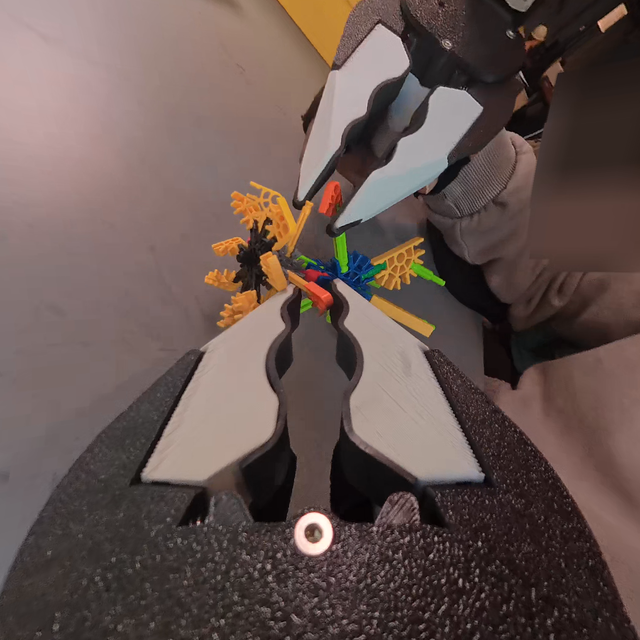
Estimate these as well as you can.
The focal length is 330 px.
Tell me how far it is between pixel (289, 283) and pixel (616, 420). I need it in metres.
0.278 m
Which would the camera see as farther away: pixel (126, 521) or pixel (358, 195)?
pixel (358, 195)
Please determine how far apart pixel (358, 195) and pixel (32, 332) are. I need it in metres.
0.134 m
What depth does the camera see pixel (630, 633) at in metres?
0.045 m
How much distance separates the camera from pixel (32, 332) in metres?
0.120 m
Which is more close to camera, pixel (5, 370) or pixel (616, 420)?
pixel (5, 370)
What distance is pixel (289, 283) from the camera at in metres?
0.133 m
